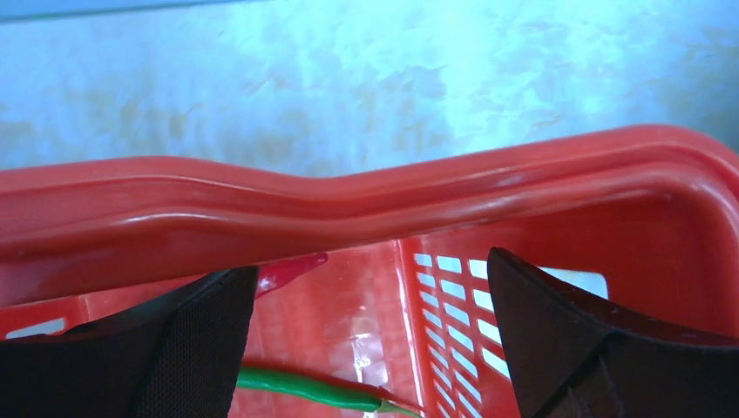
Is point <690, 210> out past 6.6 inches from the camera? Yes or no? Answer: no
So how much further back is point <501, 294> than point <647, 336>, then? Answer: ~2.6 inches
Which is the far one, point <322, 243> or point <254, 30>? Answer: point <254, 30>
